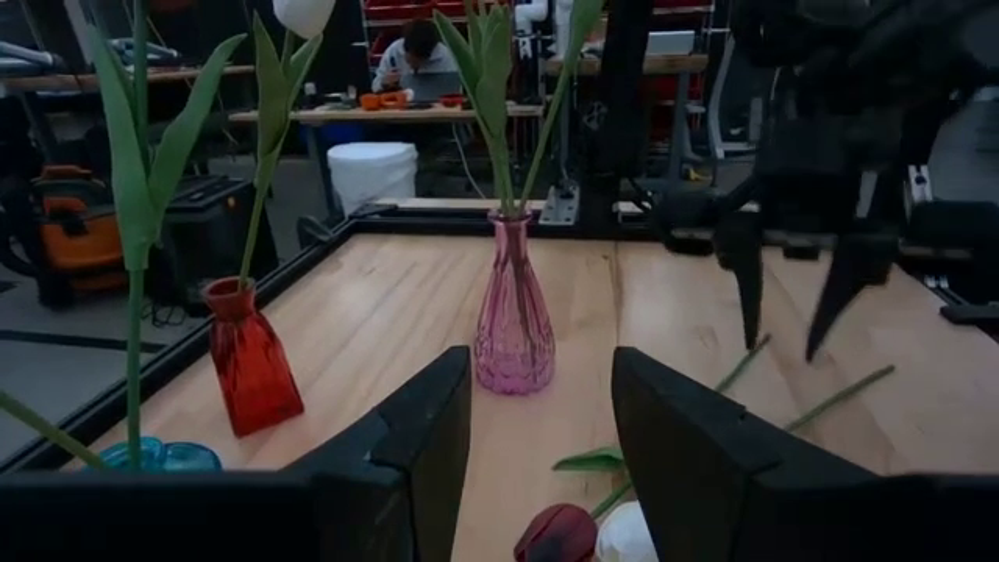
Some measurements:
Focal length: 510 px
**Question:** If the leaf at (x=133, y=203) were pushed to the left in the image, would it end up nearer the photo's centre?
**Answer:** no

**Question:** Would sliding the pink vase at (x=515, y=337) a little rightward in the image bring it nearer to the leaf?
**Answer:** no

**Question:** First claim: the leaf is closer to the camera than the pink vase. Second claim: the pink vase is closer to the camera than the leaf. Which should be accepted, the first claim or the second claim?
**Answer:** the first claim

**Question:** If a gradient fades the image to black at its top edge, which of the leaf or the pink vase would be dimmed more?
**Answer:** the leaf

